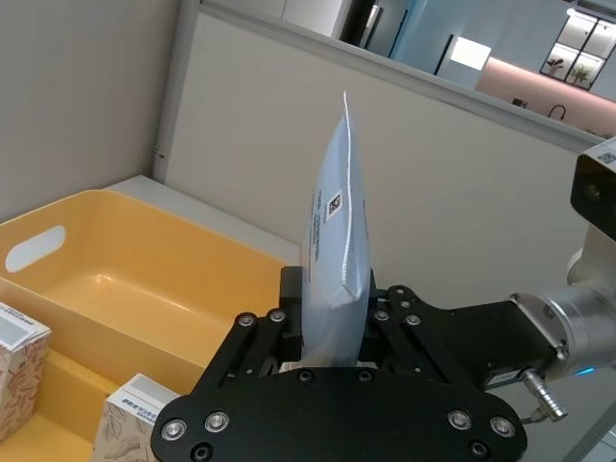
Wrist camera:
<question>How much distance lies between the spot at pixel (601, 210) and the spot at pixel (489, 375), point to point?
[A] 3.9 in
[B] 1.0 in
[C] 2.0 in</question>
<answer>A</answer>
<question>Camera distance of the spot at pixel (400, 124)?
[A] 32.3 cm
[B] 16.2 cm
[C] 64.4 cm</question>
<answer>C</answer>
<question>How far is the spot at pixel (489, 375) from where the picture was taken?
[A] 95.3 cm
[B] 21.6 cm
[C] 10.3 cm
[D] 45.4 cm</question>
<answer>B</answer>
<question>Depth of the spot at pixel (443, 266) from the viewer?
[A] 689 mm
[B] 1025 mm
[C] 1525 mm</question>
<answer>A</answer>
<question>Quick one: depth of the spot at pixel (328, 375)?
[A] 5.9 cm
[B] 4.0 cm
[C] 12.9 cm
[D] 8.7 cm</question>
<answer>C</answer>
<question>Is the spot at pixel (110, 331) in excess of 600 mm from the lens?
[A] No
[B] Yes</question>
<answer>A</answer>
